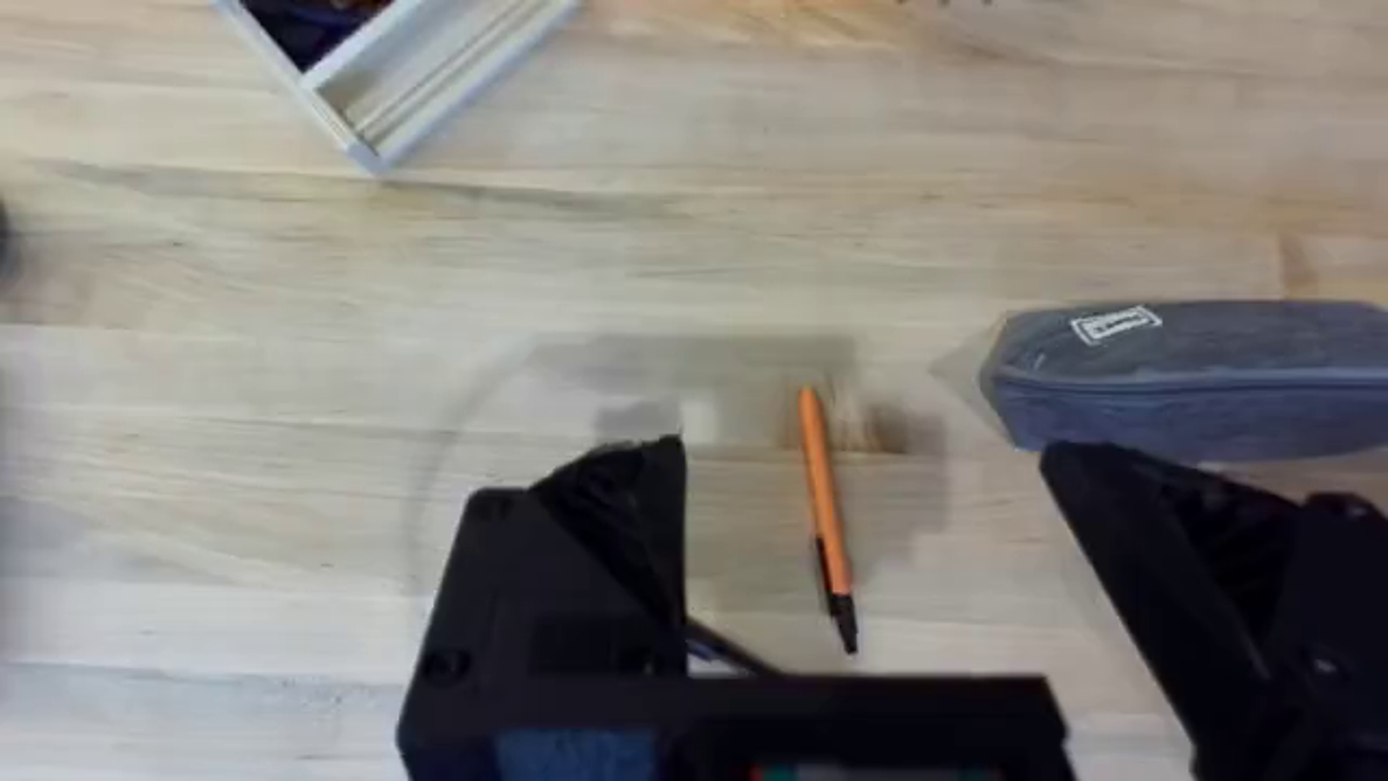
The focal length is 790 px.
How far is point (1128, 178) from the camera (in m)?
0.448
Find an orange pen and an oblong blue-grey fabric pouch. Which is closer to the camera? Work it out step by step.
Orange pen: at (831, 552), depth ≈ 43.0 cm
Oblong blue-grey fabric pouch: at (1193, 380), depth ≈ 34.8 cm
Depths: 34.8 < 43.0
Answer: oblong blue-grey fabric pouch
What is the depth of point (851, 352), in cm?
44.2
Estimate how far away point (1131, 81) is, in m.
0.450
